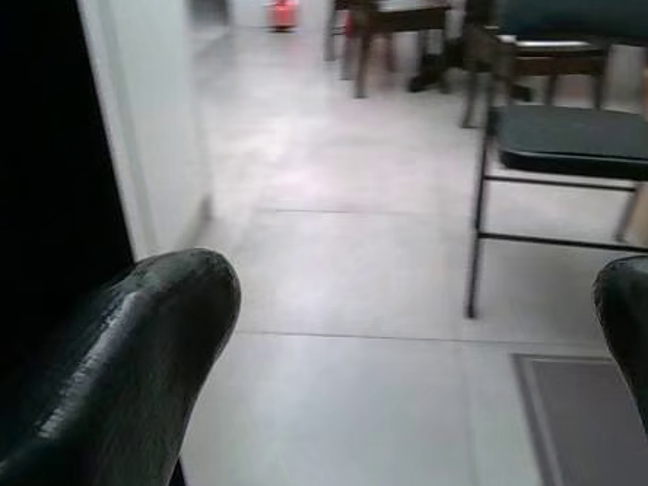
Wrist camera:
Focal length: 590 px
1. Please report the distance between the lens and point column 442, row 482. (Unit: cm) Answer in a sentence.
In camera coordinates, point column 442, row 482 has a depth of 93.5 cm.
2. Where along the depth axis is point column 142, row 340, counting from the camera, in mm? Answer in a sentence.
Point column 142, row 340 appears at a camera distance of 74 mm.
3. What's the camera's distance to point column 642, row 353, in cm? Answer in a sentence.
In camera coordinates, point column 642, row 353 has a depth of 8.7 cm.
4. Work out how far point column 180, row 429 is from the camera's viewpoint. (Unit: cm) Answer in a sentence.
The z-distance from the camera to point column 180, row 429 is 8.8 cm.
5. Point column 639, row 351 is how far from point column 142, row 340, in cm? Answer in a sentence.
The real-world distance between point column 142, row 340 and point column 639, row 351 is approximately 7.3 cm.
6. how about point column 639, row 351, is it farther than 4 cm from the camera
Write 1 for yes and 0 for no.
1
